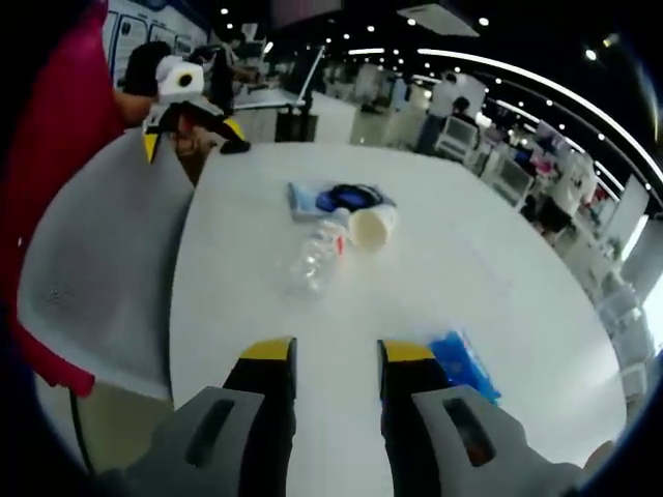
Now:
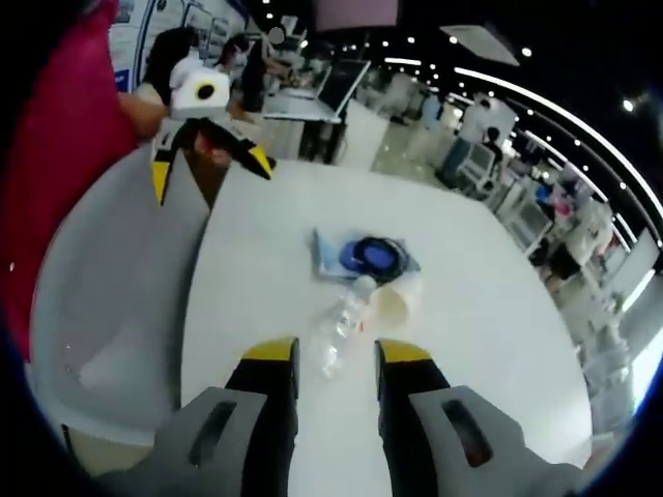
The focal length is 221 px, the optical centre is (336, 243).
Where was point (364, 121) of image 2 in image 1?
[332, 108]
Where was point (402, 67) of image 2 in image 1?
[366, 57]
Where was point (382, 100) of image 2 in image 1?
[351, 91]
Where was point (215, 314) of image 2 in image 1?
[201, 258]
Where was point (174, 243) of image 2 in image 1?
[163, 206]
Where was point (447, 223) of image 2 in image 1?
[421, 176]
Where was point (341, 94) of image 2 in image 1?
[303, 79]
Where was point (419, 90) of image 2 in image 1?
[386, 78]
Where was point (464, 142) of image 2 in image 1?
[436, 118]
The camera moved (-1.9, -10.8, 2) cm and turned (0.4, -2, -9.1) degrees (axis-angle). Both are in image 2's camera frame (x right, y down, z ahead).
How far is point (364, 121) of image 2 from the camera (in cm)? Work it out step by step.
In image 1: (332, 108)
Lens distortion: too large to triangulate
Depth by eye: about 183.0 cm
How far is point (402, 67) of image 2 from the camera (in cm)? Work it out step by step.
In image 1: (366, 57)
Lens distortion: too large to triangulate
Depth by eye: about 366.5 cm
